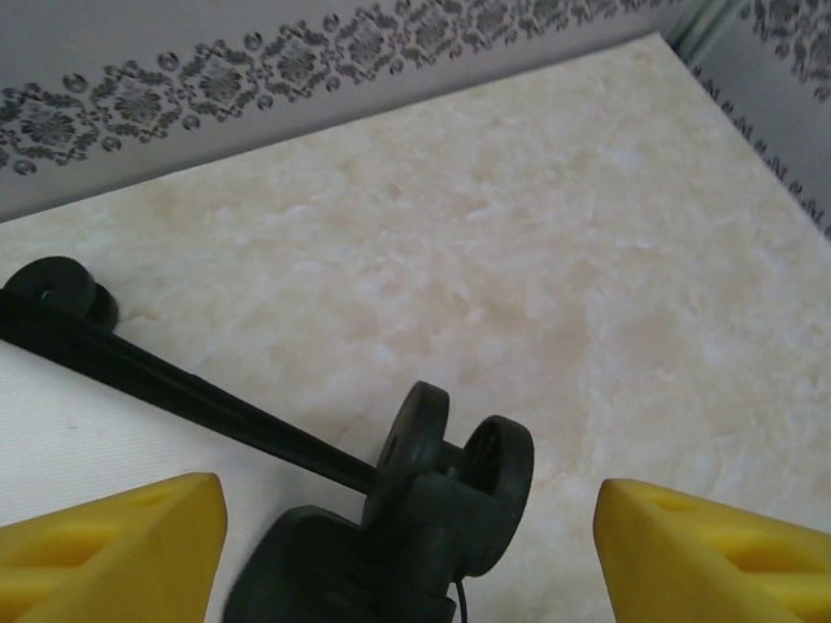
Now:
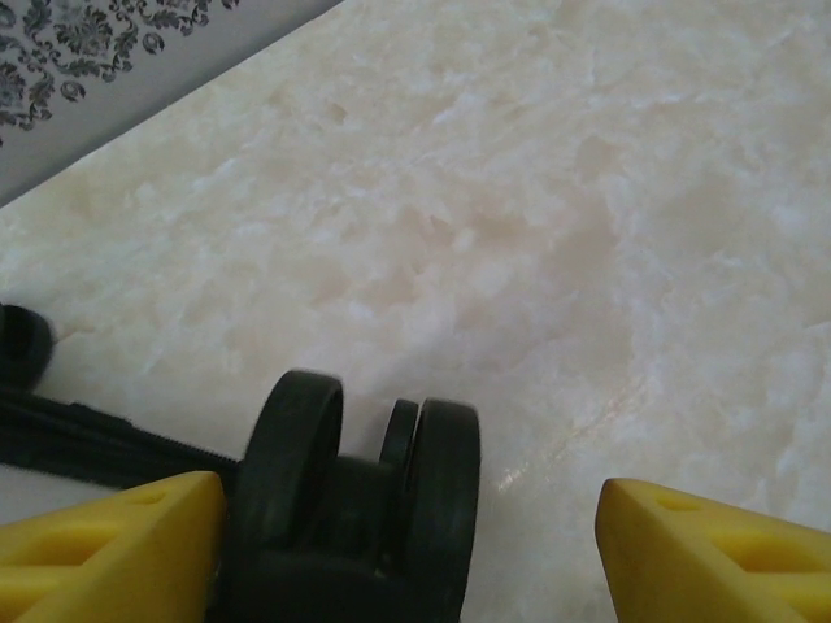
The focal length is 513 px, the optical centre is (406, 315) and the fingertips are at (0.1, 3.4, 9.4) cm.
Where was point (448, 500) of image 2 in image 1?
[517, 470]
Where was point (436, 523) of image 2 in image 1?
[511, 487]
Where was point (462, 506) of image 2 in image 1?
[523, 481]
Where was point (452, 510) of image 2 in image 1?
[518, 480]
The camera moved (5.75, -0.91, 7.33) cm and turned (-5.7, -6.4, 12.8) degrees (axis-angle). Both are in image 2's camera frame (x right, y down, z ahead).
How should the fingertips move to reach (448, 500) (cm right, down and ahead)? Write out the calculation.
Match in image 1: (517, 470)
Lens distortion: small
Corrected for the turn = (517, 470) rotated by (5.7, 6.4, -12.8) degrees = (602, 386)
Disparity in x = 602 - 448 = 154 px
Pixels from centre = 602 - 406 = 196 px
Depth = (focal length * move right - pixels from centre * move ahead) / disparity = (513 * 5.75 - 196 * 7.33) / 154 = (2949.75 - 1436.68) / 154 = 1513.07 / 154 = 9.8 cm
Right of the camera = (x - centre x) * depth / focal length = (448 - 406) * 9.8 / 513 = 0.8 cm
Down from the camera = (y - centre y) * depth / focal length = (500 - 315) * 9.8 / 513 = 3.5 cm
Offset = (right, down, depth) - fingertips = (0.8, 3.5, 9.8) - (0.1, 3.4, 9.4) = (0.7, 0.1, 0.4) cm
Between the fingers? yes
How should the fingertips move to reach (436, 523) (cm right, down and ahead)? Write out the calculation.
Match in image 1: (511, 487)
Lens distortion: small
Corrected for the turn = (511, 487) rotated by (5.7, 6.4, -12.8) degrees = (599, 403)
Disparity in x = 599 - 436 = 163 px
Pixels from centre = 599 - 406 = 193 px
Depth = (focal length * move right - pixels from centre * move ahead) / disparity = (513 * 5.75 - 193 * 7.33) / 163 = (2949.75 - 1414.69) / 163 = 1535.06 / 163 = 9.4 cm
Right of the camera = (x - centre x) * depth / focal length = (436 - 406) * 9.4 / 513 = 0.5 cm
Down from the camera = (y - centre y) * depth / focal length = (523 - 315) * 9.4 / 513 = 3.8 cm
Offset = (right, down, depth) - fingertips = (0.5, 3.8, 9.4) - (0.1, 3.4, 9.4) = (0.4, 0.4, 0.0) cm
Between the fingers? yes
